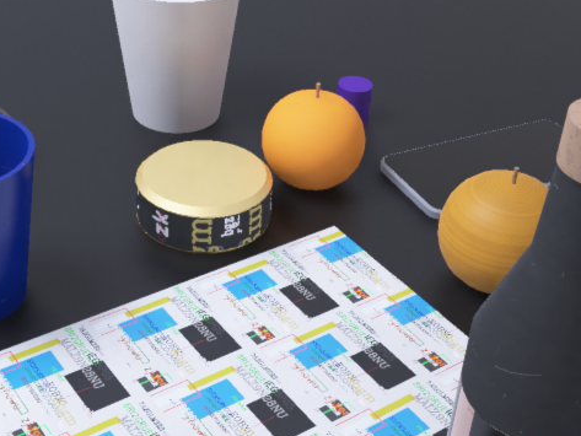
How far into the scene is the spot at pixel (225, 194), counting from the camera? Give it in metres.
0.614 meters.

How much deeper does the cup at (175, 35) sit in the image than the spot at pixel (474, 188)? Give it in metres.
0.101 meters.

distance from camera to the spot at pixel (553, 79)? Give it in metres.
0.851 meters.

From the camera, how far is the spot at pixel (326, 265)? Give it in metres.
0.619 meters.

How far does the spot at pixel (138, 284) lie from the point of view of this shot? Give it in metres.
0.594 meters.

